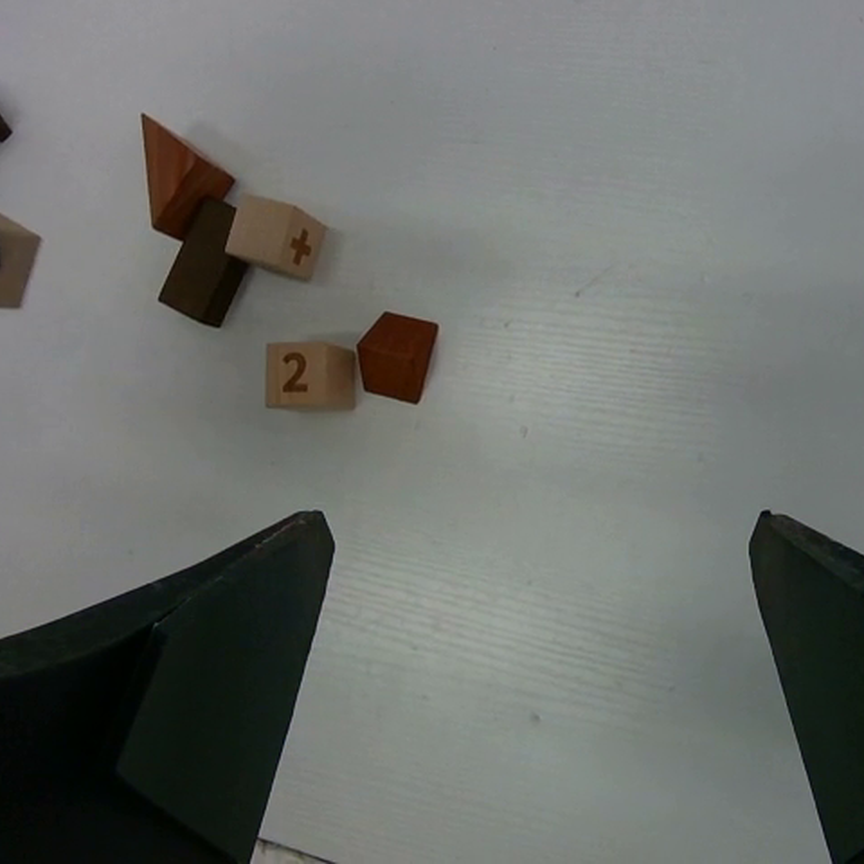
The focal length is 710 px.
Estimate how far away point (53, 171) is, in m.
0.385
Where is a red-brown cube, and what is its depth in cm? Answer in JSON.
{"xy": [395, 350], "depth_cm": 32.2}
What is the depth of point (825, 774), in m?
0.109
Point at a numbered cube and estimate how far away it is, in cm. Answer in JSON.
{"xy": [308, 373], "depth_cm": 31.8}
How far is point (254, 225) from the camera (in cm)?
32.7
